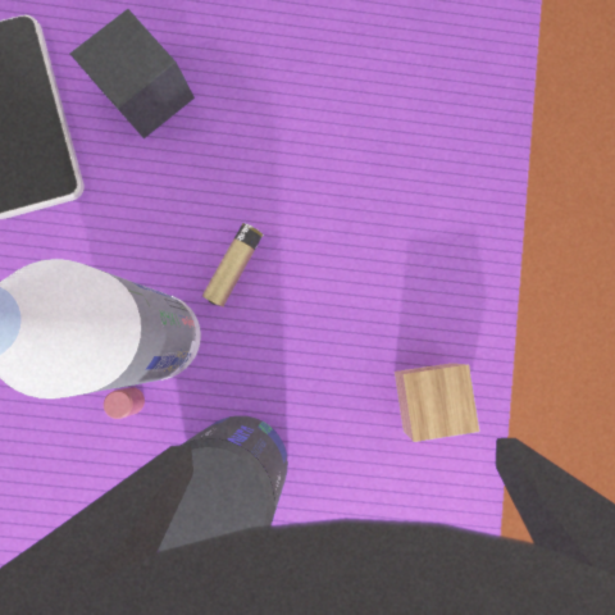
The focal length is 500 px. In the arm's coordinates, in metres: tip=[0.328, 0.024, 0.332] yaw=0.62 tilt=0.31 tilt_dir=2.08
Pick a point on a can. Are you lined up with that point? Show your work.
Can: at (229, 481)
Spot straight below the gripper: (331, 384)
Gap right in the image ~ -0.058 m
Gap up in the image ~ -0.043 m
Image right, in the arm's axes = (cos(yaw), sin(yaw)) = (cos(0.62), sin(0.62)) = (0.814, 0.581)
Image up, in the arm's axes = (-sin(yaw), cos(yaw)) = (-0.581, 0.814)
Move = gap right * image right + gap up * image up = -0.058 * (0.814, 0.581) + (-0.043) * (-0.581, 0.814) = (-0.022, -0.069) m
Goal = tip + move = (0.328, 0.024) + (-0.022, -0.069) = (0.306, -0.045) m
Distance to move = sqrt((-0.022)**2 + (-0.069)**2) = 0.072 m
Lined up (within 0.02 m)? 0.072 >= 0.02, so no
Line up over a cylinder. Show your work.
Cylinder: at (123, 402)
Spot straight below the gripper: (331, 384)
Gap right in the image ~ -0.149 m
Gap up in the image ~ -0.007 m
Image right, in the arm's axes = (cos(yaw), sin(yaw)) = (cos(0.62), sin(0.62)) = (0.814, 0.581)
Image up, in the arm's axes = (-sin(yaw), cos(yaw)) = (-0.581, 0.814)
Move = gap right * image right + gap up * image up = -0.149 * (0.814, 0.581) + (-0.007) * (-0.581, 0.814) = (-0.117, -0.092) m
Goal = tip + move = (0.328, 0.024) + (-0.117, -0.092) = (0.211, -0.068) m
Distance to move = sqrt((-0.117)**2 + (-0.092)**2) = 0.149 m
Lined up before the move (within 0.02 m)? 0.149 >= 0.02, so no
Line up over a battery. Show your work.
Battery: at (232, 265)
Spot straight below the gripper: (331, 384)
Gap right in the image ~ -0.073 m
Gap up in the image ~ 0.093 m
Image right, in the arm's axes = (cos(yaw), sin(yaw)) = (cos(0.62), sin(0.62)) = (0.814, 0.581)
Image up, in the arm's axes = (-sin(yaw), cos(yaw)) = (-0.581, 0.814)
Move = gap right * image right + gap up * image up = -0.073 * (0.814, 0.581) + 0.093 * (-0.581, 0.814) = (-0.113, 0.033) m
Goal = tip + move = (0.328, 0.024) + (-0.113, 0.033) = (0.215, 0.057) m
Distance to move = sqrt((-0.113)**2 + 0.033**2) = 0.118 m
Lined up before the move (within 0.02 m)? 0.118 >= 0.02, so no
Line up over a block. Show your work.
Block: at (437, 401)
Spot straight below the gripper: (331, 384)
Gap right in the image ~ 0.073 m
Gap up in the image ~ -0.011 m
Image right, in the arm's axes = (cos(yaw), sin(yaw)) = (cos(0.62), sin(0.62)) = (0.814, 0.581)
Image up, in the arm's axes = (-sin(yaw), cos(yaw)) = (-0.581, 0.814)
Move = gap right * image right + gap up * image up = 0.073 * (0.814, 0.581) + (-0.011) * (-0.581, 0.814) = (0.066, 0.033) m
Goal = tip + move = (0.328, 0.024) + (0.066, 0.033) = (0.394, 0.057) m
Distance to move = sqrt(0.066**2 + 0.033**2) = 0.074 m
Lined up before the move (within 0.02 m)? 0.074 >= 0.02, so no
